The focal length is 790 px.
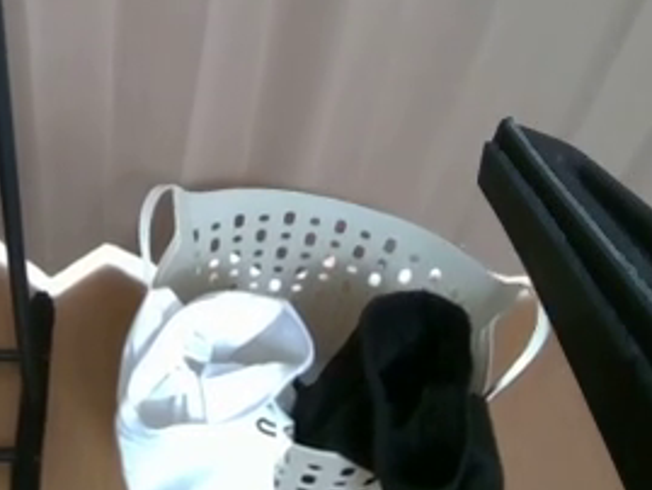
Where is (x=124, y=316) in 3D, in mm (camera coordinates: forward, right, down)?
(1293, -335, 121)

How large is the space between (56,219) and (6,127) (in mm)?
484

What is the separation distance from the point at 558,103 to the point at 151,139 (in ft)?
1.949

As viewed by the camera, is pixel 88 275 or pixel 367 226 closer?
pixel 367 226

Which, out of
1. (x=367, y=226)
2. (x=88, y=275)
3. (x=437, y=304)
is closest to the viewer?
(x=437, y=304)

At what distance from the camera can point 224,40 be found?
1.021 m

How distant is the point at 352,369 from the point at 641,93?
658 millimetres

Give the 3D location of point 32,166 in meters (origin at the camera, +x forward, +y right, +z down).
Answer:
(1.107, -0.431, -0.115)

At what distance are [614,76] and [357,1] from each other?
16.28 inches

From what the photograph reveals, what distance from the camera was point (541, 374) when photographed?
4.637 ft

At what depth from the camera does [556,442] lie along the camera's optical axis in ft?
4.335

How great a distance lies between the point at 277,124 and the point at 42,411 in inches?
21.34

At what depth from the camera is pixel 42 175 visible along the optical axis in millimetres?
1114

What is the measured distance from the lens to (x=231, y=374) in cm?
82.6

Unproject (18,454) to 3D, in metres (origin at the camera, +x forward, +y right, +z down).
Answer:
(1.055, -0.425, 0.295)

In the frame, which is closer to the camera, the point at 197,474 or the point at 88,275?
the point at 197,474

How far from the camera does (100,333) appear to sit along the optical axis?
1256 mm

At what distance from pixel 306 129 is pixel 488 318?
370 mm

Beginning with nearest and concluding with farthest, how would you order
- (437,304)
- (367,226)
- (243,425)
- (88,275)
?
(243,425) < (437,304) < (367,226) < (88,275)

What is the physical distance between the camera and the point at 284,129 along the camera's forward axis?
3.848 ft

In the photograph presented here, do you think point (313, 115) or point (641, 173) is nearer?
point (313, 115)

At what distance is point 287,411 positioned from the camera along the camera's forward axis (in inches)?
34.40

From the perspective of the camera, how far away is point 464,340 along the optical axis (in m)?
0.884
